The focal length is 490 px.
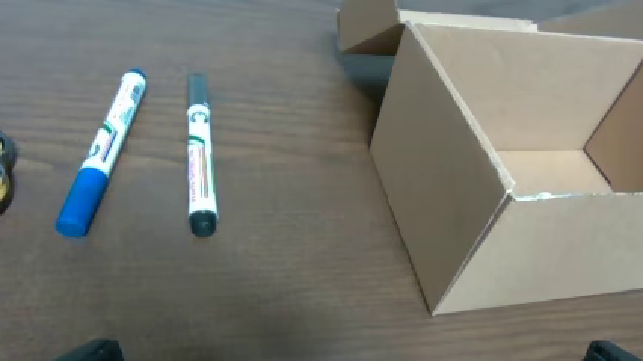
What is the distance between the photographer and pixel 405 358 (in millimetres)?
242

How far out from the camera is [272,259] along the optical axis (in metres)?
0.27

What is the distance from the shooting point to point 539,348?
256mm

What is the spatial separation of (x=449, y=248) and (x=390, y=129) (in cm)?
9.6

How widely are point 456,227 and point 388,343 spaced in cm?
6.9

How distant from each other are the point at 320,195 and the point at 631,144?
234 millimetres

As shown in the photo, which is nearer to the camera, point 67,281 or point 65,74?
point 67,281

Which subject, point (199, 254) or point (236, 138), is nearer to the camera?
point (199, 254)

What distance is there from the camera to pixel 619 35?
346 millimetres

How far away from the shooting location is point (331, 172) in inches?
12.89

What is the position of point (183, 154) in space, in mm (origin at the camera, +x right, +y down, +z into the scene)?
(-87, -16, 317)

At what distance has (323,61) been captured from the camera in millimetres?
424

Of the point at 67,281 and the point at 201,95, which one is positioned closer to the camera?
the point at 67,281

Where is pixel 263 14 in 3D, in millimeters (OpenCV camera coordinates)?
(-53, -154, 463)

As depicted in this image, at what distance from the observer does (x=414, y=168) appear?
277 millimetres

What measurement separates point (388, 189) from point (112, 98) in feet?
0.65

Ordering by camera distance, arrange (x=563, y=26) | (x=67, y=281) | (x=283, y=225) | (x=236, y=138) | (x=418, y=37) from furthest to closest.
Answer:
(x=563, y=26) → (x=236, y=138) → (x=283, y=225) → (x=418, y=37) → (x=67, y=281)

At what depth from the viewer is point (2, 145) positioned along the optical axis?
0.29 m

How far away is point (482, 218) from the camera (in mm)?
212

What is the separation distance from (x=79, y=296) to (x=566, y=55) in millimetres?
315

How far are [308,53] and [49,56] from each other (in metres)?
0.20

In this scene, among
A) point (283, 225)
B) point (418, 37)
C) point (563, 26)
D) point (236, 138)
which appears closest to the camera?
point (418, 37)

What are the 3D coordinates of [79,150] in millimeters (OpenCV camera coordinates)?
(-147, -18, 306)
